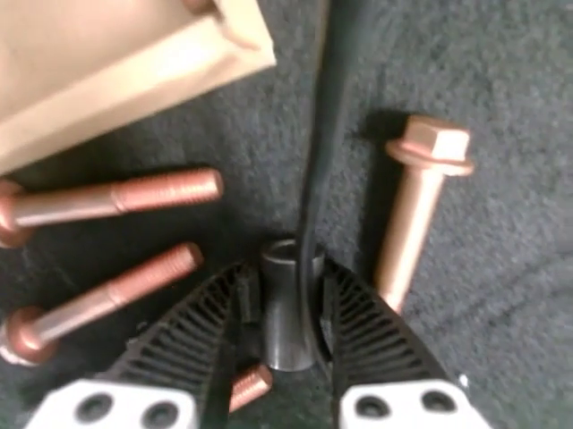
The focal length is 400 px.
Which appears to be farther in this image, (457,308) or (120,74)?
(457,308)

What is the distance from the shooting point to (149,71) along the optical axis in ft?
0.28

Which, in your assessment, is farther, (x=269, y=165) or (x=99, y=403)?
(x=269, y=165)

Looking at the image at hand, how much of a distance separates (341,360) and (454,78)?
7.3 cm

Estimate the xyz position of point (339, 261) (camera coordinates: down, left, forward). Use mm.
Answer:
(14, -13, 124)

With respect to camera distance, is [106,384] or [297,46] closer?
[106,384]

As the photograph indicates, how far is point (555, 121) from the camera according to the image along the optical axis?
3.97 inches

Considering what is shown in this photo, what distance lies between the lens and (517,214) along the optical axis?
4.31 inches

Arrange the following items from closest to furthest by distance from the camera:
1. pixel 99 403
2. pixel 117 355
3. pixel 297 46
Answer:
pixel 99 403, pixel 297 46, pixel 117 355

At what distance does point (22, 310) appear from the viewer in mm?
135

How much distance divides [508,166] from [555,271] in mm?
34

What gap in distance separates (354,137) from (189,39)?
0.161ft

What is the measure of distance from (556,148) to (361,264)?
60 millimetres

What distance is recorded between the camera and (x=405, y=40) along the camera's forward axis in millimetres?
99

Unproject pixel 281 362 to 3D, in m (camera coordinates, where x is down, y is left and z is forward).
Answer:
(0.044, 0.005, 0.120)

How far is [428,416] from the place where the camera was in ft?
0.24

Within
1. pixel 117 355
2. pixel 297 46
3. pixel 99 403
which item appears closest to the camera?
pixel 99 403

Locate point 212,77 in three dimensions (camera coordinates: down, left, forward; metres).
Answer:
(-0.033, 0.021, 0.098)

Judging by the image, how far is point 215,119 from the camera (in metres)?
0.11

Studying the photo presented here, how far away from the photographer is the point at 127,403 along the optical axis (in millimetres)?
71

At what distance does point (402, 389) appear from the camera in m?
0.08

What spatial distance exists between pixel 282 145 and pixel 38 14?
2.91 inches

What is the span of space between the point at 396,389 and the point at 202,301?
0.05 metres
